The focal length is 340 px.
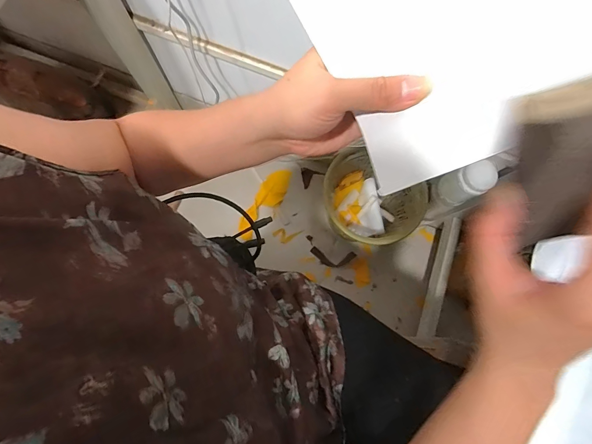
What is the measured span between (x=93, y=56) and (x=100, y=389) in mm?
1317

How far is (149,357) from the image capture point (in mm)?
199

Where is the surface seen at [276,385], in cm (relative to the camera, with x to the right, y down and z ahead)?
(-1.8, 15.9, 33.0)

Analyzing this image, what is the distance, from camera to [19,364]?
5.54 inches

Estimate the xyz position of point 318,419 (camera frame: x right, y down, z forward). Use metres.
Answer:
(0.025, 0.227, 0.391)

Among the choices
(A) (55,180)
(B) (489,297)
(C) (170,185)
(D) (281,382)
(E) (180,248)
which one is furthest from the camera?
(C) (170,185)

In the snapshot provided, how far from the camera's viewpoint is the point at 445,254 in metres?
1.02

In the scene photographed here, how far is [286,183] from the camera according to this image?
114.6cm

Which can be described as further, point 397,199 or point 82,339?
point 397,199

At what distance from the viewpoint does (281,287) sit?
458mm

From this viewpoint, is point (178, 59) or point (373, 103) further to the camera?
point (178, 59)

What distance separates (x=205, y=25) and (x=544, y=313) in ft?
2.47

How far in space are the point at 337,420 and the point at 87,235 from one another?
1.227ft

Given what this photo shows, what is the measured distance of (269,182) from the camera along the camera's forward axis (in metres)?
1.13

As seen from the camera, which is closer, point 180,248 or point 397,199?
point 180,248

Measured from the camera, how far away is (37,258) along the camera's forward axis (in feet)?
0.56

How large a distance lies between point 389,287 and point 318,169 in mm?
451

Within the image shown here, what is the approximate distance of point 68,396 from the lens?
0.15 metres

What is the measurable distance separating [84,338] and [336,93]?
19.0 centimetres

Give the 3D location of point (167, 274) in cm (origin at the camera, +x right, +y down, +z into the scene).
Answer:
(-8.9, 3.6, 23.5)

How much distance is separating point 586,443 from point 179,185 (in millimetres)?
524

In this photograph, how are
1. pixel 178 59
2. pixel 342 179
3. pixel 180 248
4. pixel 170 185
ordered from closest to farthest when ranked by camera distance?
pixel 180 248 < pixel 170 185 < pixel 178 59 < pixel 342 179

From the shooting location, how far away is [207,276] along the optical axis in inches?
10.14
